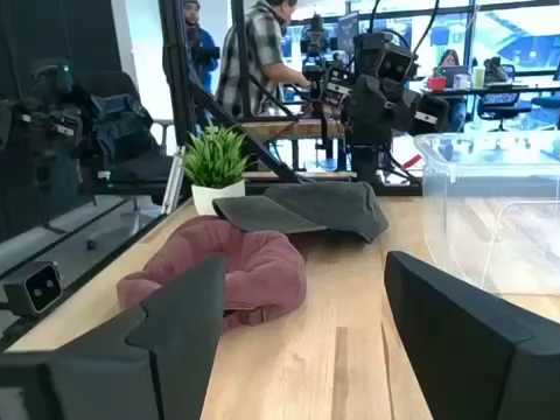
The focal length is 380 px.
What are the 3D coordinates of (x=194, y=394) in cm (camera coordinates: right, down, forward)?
(-1.8, 3.9, 7.9)

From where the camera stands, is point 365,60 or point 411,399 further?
point 365,60

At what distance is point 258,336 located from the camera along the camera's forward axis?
14.46 inches

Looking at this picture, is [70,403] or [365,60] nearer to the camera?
[70,403]

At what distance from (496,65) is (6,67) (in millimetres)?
3775

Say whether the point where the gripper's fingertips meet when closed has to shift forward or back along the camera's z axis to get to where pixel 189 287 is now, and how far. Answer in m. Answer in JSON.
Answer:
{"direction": "back", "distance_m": 0.027}

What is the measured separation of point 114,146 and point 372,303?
69.2 centimetres

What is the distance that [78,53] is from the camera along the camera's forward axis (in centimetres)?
290.2

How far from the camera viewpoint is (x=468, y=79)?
329.3cm

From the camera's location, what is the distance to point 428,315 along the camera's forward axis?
82mm

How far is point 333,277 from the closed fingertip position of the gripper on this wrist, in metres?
0.37

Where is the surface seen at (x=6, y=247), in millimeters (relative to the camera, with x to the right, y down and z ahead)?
(-1972, 273, 2686)

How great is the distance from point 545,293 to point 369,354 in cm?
22.3

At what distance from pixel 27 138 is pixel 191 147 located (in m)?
0.30

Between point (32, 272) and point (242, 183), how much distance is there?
1.080ft

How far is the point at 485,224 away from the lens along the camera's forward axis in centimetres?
38.5

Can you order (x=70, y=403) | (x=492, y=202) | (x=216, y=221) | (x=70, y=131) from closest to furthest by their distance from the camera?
(x=70, y=403) < (x=492, y=202) < (x=216, y=221) < (x=70, y=131)

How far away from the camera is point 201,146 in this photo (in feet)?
2.04

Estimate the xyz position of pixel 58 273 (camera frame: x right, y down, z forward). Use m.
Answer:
(-0.258, 0.074, 0.436)

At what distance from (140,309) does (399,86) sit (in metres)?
0.56

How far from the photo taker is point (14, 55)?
2459 millimetres

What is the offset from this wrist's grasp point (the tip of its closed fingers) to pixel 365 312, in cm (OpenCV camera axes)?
(8.0, 8.8, 28.7)

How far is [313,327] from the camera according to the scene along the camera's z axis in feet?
1.23

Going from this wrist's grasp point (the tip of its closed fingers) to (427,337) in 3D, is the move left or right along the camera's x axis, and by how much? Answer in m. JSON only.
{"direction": "right", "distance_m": 0.022}

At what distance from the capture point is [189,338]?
7.5 cm

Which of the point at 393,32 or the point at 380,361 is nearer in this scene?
the point at 380,361

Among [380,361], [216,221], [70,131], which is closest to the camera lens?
[380,361]
